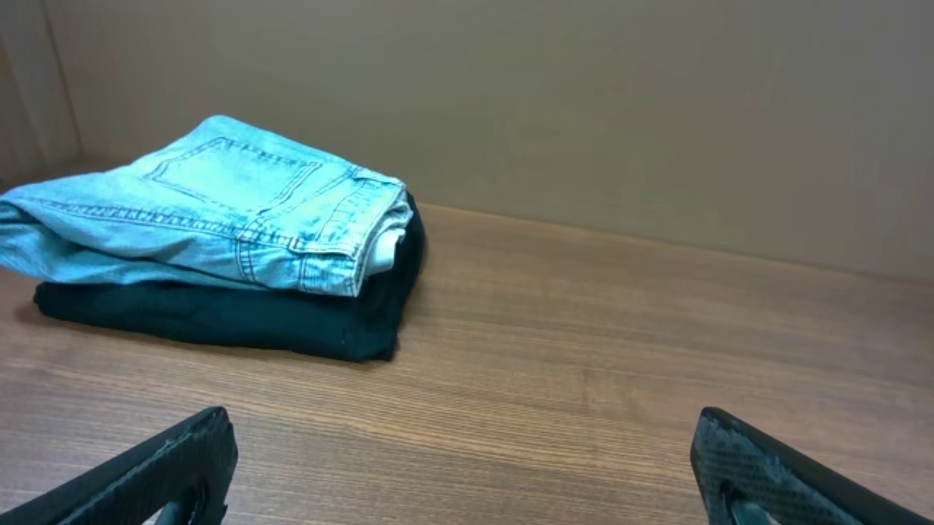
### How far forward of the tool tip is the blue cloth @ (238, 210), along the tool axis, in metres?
0.282 m.

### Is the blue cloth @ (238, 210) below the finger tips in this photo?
No.

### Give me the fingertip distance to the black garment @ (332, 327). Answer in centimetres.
26.8 cm.

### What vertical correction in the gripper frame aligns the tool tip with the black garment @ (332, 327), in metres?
Down by 0.121 m.

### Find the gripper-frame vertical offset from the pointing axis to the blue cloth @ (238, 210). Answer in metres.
Down by 0.054 m.

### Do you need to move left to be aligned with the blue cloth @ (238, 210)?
Yes.

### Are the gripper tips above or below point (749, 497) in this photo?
Above.

